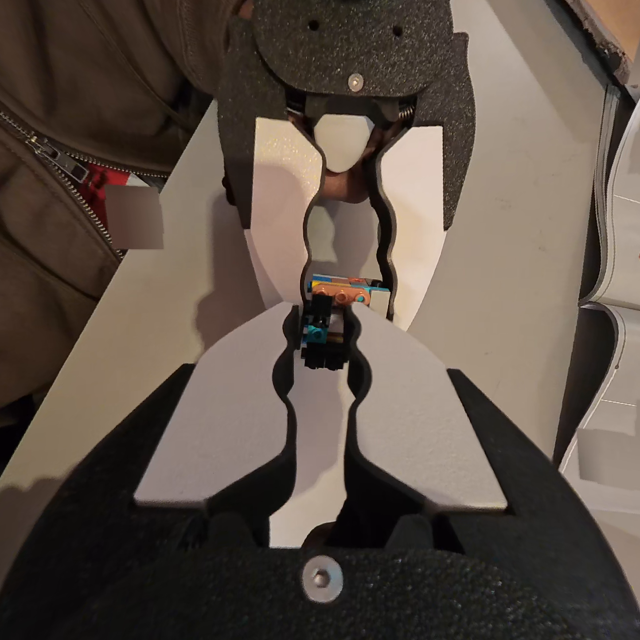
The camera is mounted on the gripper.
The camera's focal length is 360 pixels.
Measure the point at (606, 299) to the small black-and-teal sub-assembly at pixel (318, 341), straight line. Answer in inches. 10.9 inches.
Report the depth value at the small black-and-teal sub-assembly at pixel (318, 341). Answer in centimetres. 14.5 centimetres.
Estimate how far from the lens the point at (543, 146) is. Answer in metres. 0.295 metres.
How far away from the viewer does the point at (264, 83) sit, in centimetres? 13.3 centimetres.
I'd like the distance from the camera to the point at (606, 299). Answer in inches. 11.4 inches.
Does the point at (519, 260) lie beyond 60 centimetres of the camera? Nope.
